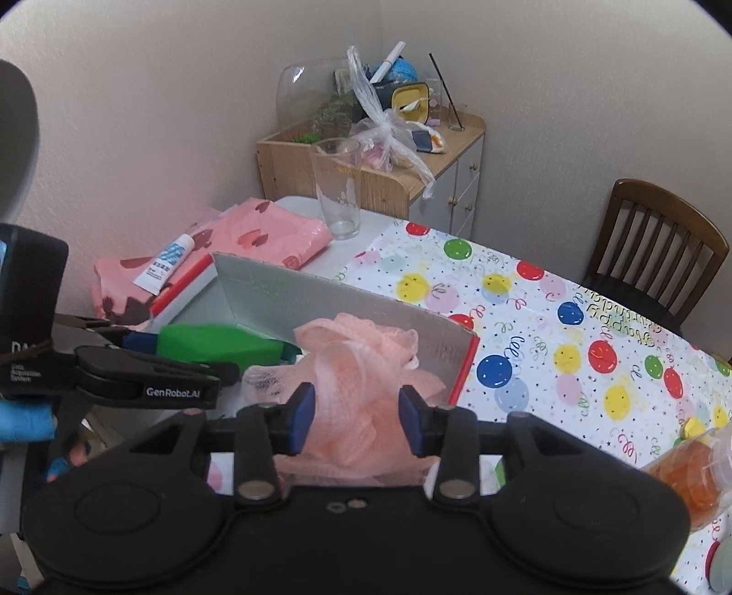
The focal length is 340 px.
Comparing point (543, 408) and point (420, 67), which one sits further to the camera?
point (420, 67)

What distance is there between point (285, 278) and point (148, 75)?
0.45m

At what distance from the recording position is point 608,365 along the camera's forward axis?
0.33 meters

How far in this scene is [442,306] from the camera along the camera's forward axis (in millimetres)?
417

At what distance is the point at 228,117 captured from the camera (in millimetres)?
560

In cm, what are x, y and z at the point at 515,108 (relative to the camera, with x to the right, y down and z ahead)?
(47.0, -60.9, 81.2)

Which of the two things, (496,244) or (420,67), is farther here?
(496,244)

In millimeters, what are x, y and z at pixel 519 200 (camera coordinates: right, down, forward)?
(536, -371, 1009)

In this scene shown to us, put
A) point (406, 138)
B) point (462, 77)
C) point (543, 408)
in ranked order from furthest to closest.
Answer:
point (462, 77), point (406, 138), point (543, 408)

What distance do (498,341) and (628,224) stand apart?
85.7 centimetres

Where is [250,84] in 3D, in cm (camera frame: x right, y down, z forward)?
(-22.2, -46.6, 56.3)

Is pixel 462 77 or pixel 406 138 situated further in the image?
pixel 462 77

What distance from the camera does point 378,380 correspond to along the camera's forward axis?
0.471 ft

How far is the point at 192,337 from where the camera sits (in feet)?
0.83

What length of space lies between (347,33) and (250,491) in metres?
1.03

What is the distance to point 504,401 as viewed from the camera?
1.053 ft

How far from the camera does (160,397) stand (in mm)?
153

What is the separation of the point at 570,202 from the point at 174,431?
1164 millimetres

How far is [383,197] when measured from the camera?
0.56 metres

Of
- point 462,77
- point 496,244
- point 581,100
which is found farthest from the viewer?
point 496,244

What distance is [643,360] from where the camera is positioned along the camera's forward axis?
0.33 metres

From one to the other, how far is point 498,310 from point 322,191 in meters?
0.30

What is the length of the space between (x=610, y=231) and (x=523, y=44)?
0.63m
